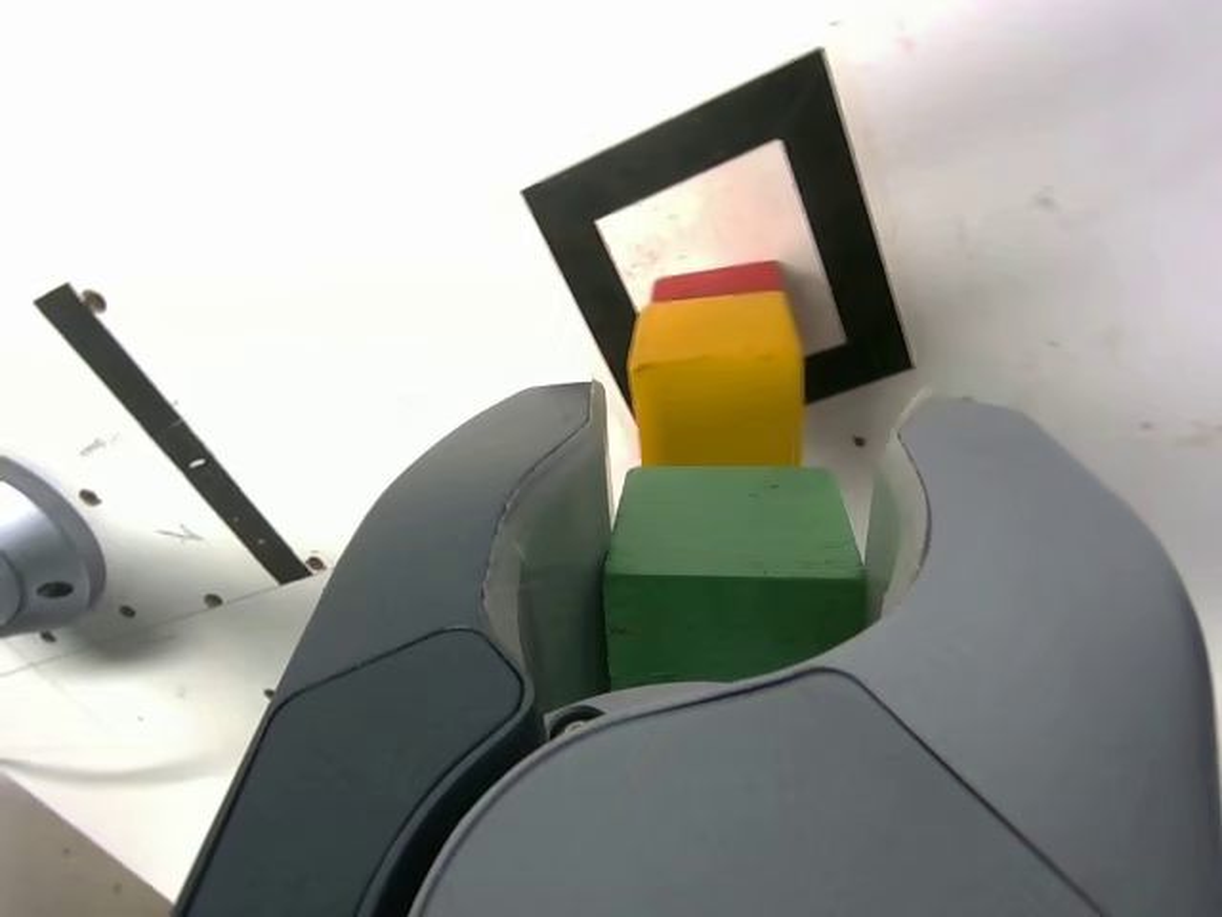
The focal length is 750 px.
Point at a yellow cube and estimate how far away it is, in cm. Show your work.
Pixel: (716, 383)
Opposite edges: (631, 379), (802, 379)
Span in pixels = 802 - 631 = 171 px
Physical span ~ 4.1 cm
Distance from the camera = focal length * physical span / span in pixels = 750 * 4.1 / 171 = 18.0 cm
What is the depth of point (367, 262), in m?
0.255
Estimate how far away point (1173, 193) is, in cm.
21.5
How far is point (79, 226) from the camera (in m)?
0.260
